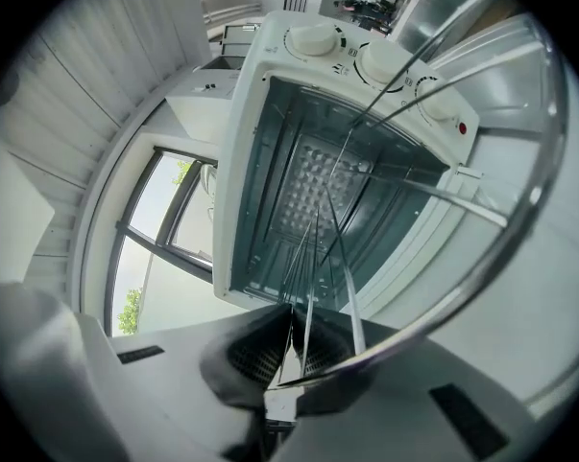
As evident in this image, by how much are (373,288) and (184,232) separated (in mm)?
1457

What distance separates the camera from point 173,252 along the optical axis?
102.8 cm

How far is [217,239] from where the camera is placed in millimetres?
179

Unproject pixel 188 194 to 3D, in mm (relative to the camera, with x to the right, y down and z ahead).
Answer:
(-924, -340, 1160)

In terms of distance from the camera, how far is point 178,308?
3.256 feet

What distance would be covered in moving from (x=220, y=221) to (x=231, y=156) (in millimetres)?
77

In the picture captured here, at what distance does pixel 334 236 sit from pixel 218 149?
42.88 inches

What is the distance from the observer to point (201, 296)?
40.59 inches

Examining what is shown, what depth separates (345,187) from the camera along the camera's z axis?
352 mm

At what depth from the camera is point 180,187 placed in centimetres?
112.4

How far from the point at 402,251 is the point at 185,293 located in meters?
1.429

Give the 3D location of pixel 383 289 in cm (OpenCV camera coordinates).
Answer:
(13.1, 8.2, 17.2)

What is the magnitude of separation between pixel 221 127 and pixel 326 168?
2.616 ft

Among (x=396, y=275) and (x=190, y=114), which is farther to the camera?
(x=190, y=114)

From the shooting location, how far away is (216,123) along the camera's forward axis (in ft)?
2.275

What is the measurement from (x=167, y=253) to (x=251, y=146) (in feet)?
4.399

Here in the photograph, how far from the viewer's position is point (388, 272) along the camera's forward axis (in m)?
0.172

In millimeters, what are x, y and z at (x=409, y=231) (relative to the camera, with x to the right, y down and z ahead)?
(154, 0, 154)

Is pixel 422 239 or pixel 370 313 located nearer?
pixel 422 239

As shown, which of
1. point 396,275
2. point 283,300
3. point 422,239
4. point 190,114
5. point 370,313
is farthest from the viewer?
point 190,114

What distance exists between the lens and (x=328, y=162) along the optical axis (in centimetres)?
33.0

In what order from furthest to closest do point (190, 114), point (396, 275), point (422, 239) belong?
point (190, 114) > point (396, 275) > point (422, 239)

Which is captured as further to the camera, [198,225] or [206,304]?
[198,225]
